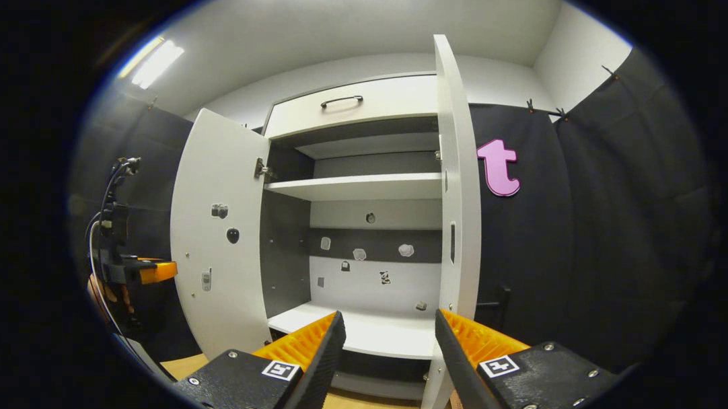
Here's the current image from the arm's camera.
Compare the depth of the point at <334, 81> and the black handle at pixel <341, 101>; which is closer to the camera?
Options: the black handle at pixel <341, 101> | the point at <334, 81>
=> the black handle at pixel <341, 101>
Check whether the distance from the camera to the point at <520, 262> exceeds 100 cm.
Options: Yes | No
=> No
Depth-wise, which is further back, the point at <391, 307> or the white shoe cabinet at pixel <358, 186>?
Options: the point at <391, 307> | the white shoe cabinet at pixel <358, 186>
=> the point at <391, 307>
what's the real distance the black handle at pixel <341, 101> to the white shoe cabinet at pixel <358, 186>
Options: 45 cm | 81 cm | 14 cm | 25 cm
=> 25 cm
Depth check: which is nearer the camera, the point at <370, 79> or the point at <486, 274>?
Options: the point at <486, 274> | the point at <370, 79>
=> the point at <370, 79>
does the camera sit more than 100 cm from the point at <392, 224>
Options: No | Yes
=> No
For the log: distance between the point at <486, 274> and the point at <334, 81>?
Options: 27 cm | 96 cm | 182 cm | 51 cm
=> 182 cm
